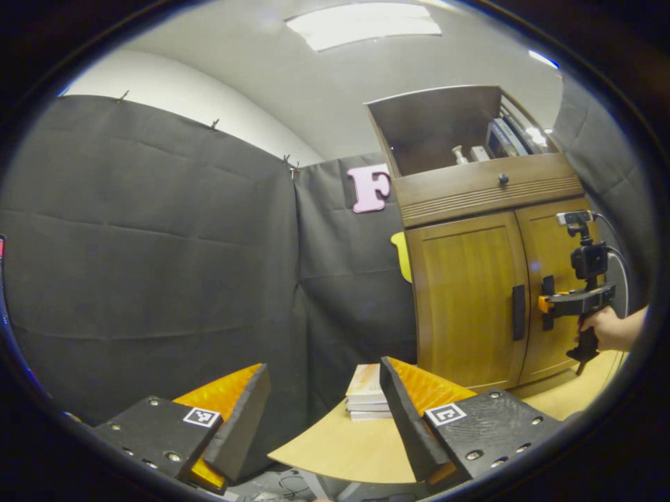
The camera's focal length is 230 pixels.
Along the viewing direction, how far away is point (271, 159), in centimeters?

141.4

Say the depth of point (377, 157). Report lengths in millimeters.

1385

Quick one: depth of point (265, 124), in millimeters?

1937

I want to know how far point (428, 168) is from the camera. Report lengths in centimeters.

92.7

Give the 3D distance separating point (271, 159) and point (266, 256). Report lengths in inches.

32.9

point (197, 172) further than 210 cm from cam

no

